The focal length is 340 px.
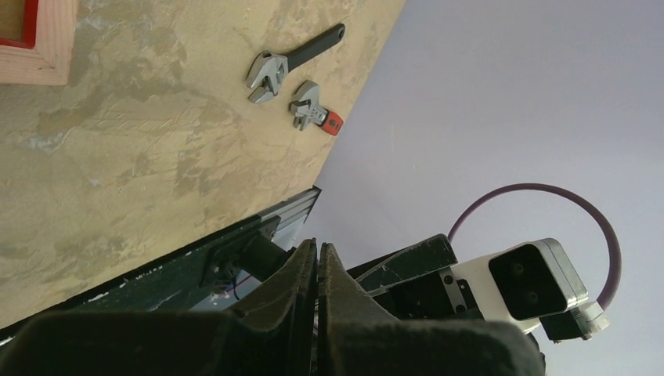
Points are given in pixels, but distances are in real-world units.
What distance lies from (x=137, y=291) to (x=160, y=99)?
217 millimetres

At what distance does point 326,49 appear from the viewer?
41.0cm

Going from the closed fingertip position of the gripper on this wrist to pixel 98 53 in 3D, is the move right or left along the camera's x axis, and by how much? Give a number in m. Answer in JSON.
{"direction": "left", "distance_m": 0.122}

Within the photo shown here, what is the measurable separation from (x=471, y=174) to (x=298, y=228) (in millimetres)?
416

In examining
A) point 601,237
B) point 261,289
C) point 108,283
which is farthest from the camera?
point 601,237

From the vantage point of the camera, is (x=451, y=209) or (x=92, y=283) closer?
(x=92, y=283)

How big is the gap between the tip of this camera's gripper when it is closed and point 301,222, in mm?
681

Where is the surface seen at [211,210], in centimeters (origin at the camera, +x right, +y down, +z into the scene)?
(-14.6, 2.2, 38.8)

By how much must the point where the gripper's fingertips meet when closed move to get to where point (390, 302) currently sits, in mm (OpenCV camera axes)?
(45, 54, 87)

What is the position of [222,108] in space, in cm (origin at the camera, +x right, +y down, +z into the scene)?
(-10.4, -7.5, 30.5)

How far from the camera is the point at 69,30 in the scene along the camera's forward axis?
145mm

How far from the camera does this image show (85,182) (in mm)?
218

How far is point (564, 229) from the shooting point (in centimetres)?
66.4

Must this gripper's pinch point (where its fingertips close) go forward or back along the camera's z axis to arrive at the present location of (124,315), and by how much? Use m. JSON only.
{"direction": "back", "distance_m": 0.115}

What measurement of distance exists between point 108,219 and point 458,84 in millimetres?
644

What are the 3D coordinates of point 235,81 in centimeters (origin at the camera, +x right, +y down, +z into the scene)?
(-9.1, -9.8, 30.0)

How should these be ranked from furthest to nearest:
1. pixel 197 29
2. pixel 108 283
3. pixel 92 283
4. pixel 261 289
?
pixel 108 283
pixel 92 283
pixel 197 29
pixel 261 289

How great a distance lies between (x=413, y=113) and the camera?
716mm

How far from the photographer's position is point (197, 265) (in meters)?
0.436

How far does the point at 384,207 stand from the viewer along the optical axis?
0.771 meters

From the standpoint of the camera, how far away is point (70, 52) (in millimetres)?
150

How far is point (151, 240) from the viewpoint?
1.046 ft

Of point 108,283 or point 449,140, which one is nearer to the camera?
point 108,283

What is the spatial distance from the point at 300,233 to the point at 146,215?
1.868 feet

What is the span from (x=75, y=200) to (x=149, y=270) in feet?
0.494

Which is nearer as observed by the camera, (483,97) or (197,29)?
(197,29)

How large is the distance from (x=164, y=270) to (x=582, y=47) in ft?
2.519
